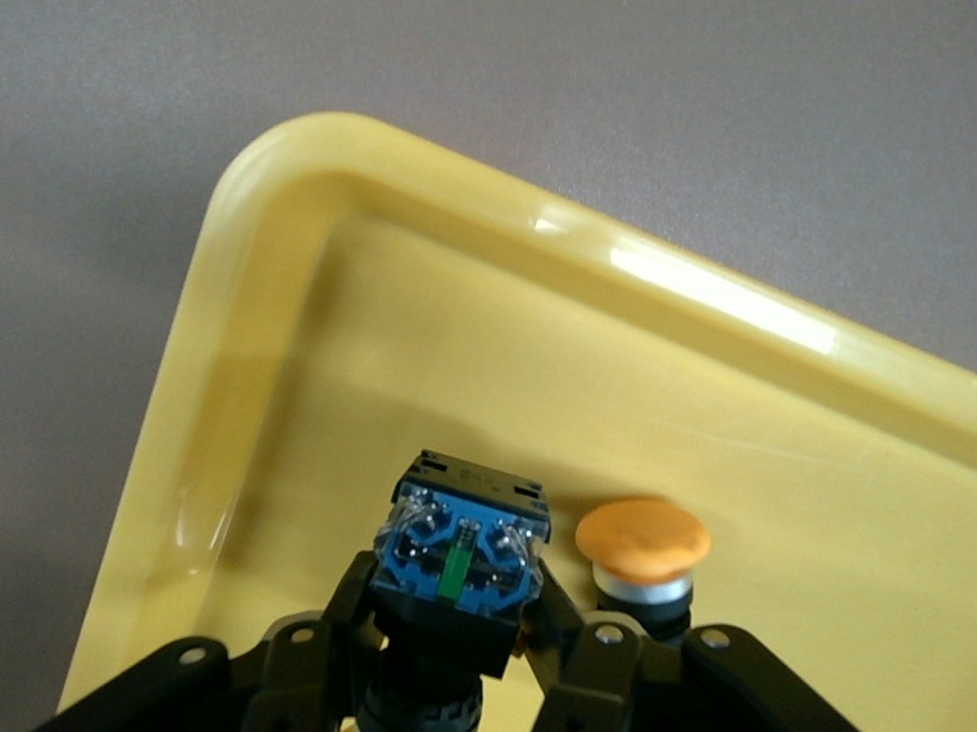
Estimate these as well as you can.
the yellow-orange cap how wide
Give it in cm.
3.2 cm.
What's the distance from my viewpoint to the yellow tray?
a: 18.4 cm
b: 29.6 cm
a
